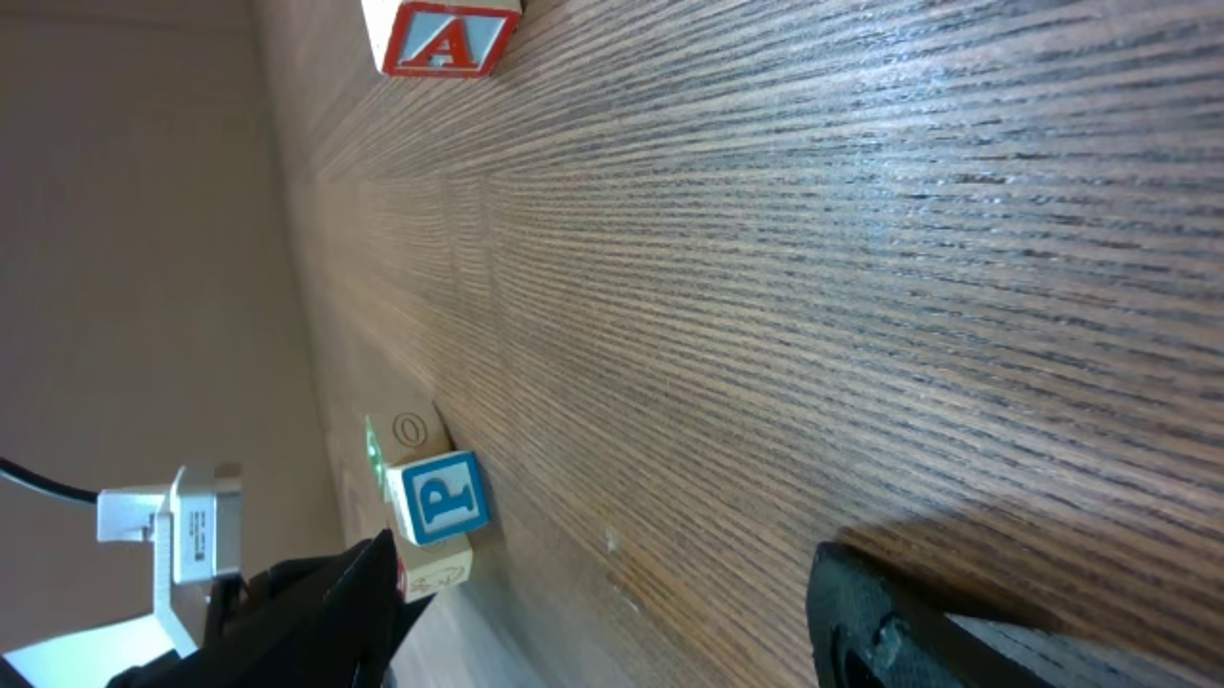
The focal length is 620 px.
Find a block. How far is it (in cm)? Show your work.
Pixel: (435, 39)
Endpoints: (370, 39), (507, 39)
Size in pixels = 507 − 370 = 137 px
True size ≈ 3.3 cm
Depth = focal length × true size / size in pixels = 620 × 3.3 / 137 = 14.9 cm
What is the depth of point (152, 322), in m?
0.647
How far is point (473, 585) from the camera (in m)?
0.281
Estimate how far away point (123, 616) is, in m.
0.666
